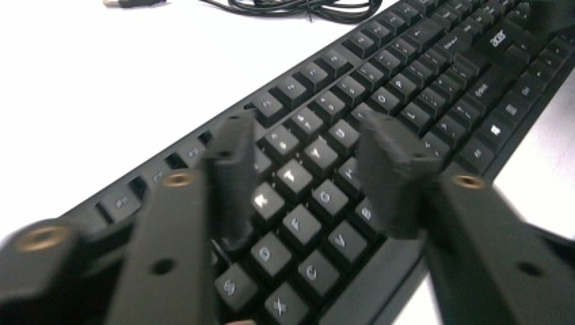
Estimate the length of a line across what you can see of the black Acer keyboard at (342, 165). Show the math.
Actual span ≈ 13.0 cm
Edges: (283, 74), (418, 282)
Span in pixels = √((418 - 283)² + (282 - 74)²) = 248 px
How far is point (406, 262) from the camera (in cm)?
12.9
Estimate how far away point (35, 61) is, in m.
0.186
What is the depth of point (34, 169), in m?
0.149
